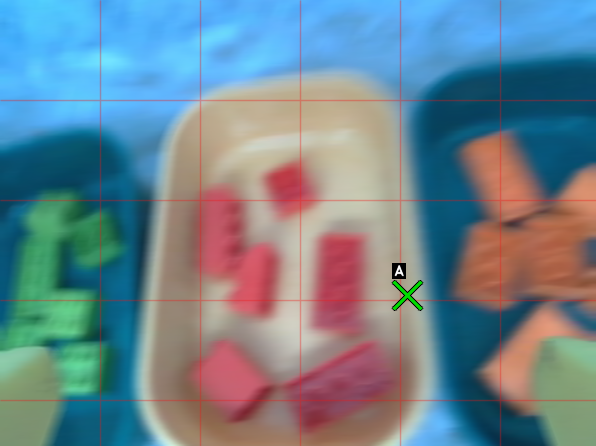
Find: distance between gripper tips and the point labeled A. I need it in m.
0.19
